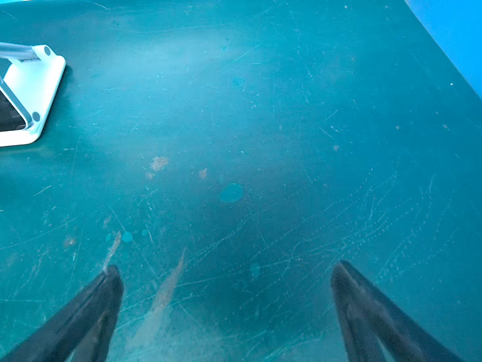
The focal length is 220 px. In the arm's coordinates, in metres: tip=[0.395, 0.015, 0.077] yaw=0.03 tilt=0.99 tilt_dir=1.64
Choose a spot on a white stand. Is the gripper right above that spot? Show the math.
White stand: pixel (33, 77)
Where the gripper would land: (227, 278)
Offset right in the picture ≈ -0.206 m
Offset up in the picture ≈ 0.180 m
Picture right, in the arm's axes = (cos(yaw), sin(yaw)) = (cos(0.03), sin(0.03)) = (1.000, 0.030)
Picture up, in the arm's axes = (-sin(yaw), cos(yaw)) = (-0.030, 1.000)
Move = offset right × picture right + offset up × picture up = -0.206 × (1.000, 0.030) + 0.180 × (-0.030, 1.000) = (-0.211, 0.174) m
New position = tip + move = (0.395, 0.015) + (-0.211, 0.174) = (0.184, 0.189) m
Distance to move = √((-0.211)² + 0.174²) = 0.273 m
Lined up (within 0.02 m)? 0.273 ≥ 0.02, so no
